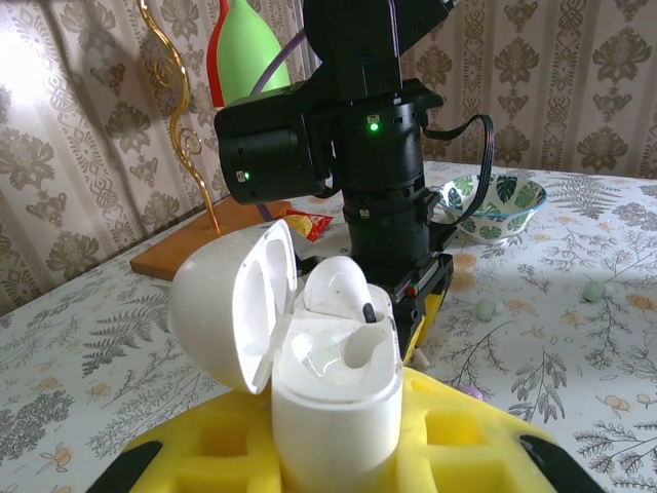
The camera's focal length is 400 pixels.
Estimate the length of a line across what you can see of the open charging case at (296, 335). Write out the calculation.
True span ≈ 4.6 cm
Endpoints: (220, 238), (391, 457)
Span in the image = √((391 − 220)² + (457 − 238)²) = 278 px
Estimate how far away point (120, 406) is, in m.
0.330
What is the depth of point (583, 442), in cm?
25.5
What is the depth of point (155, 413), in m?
0.320
